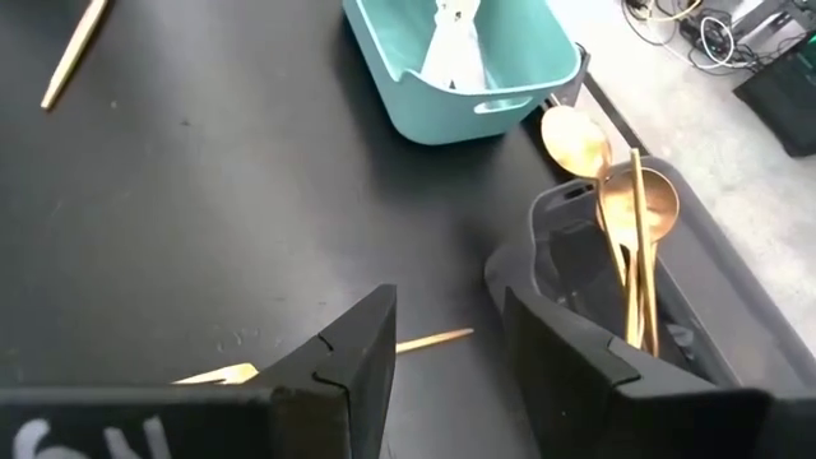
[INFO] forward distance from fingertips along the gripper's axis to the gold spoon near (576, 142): 16.7 cm.
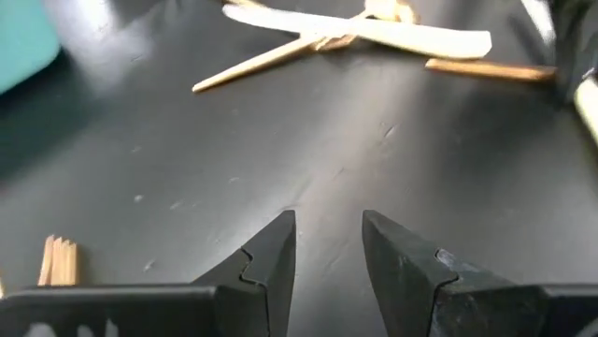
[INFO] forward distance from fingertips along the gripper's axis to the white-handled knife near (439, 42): 16.4 cm.
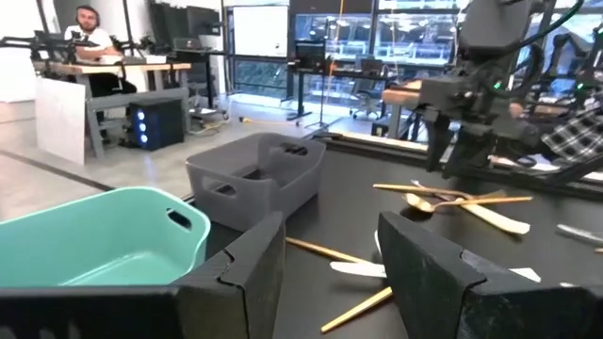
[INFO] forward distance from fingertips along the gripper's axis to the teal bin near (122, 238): 18.3 cm.
